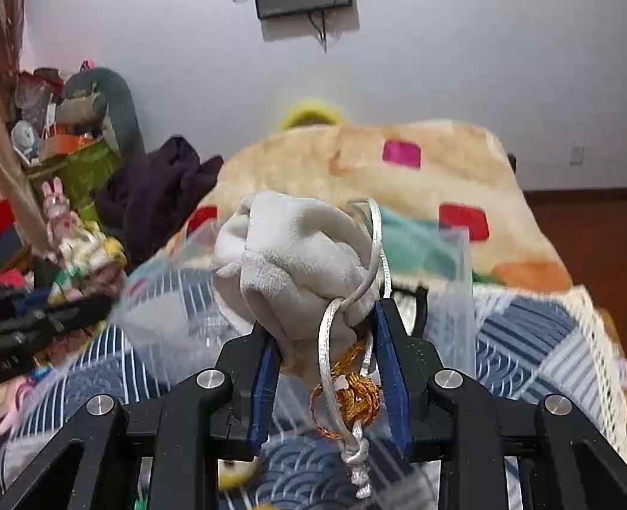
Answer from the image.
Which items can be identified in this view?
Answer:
The view includes a pale drawstring pouch, a clear container, patterned fabrics, a dark garment, a pink rabbit figure and black gripper jaws.
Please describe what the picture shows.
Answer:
A black gripper with blue inner pads holds a pale drawstring pouch above a transparent container on patterned fabric, with a plain light wall in the background.
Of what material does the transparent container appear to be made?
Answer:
It appears to be made of clear plastic.
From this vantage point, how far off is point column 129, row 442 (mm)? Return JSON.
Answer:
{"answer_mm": 68}
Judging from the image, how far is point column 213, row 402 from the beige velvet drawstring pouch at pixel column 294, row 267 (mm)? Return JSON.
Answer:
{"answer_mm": 41}
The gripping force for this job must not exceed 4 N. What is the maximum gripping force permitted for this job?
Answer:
The maximum permitted gripping force is 4 N.
